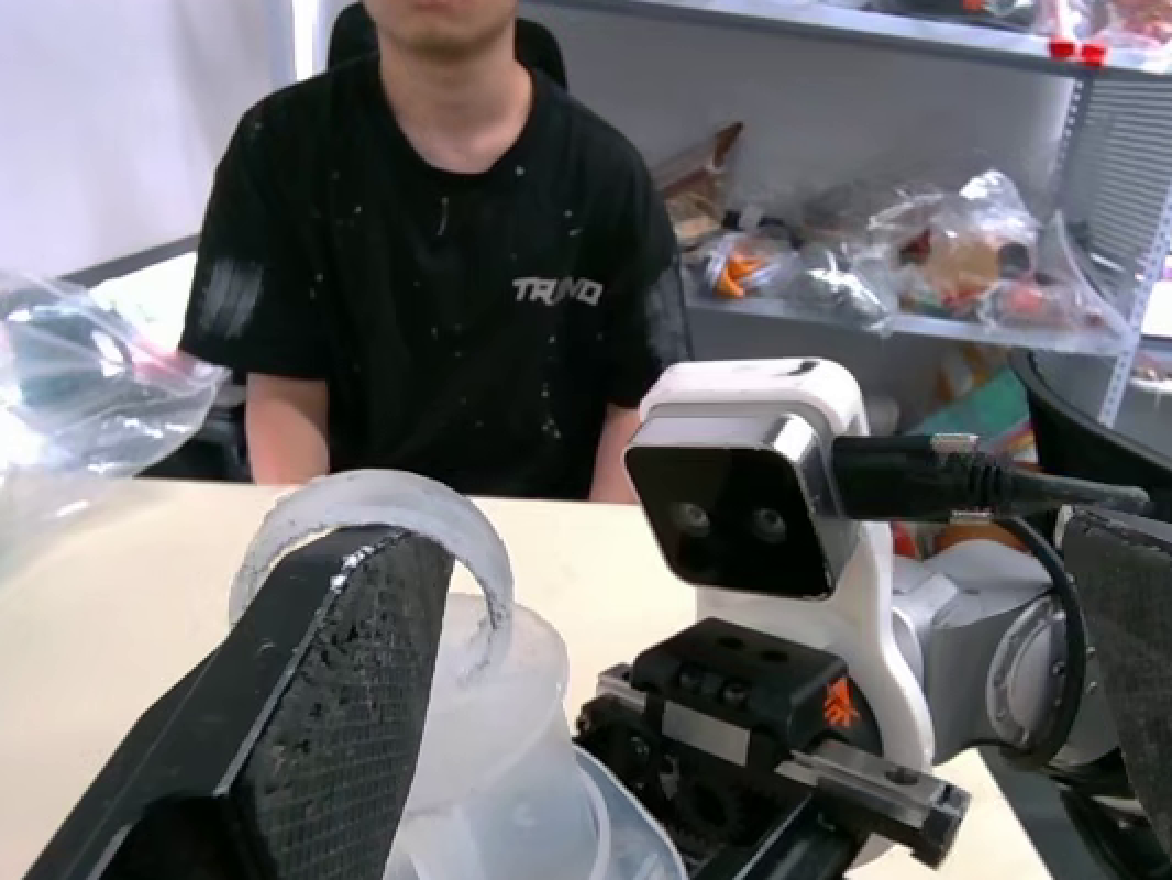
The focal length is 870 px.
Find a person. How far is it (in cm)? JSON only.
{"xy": [449, 214], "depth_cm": 82.5}
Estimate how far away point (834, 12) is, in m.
1.306
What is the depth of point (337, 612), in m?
0.071
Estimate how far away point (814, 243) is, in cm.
156.0
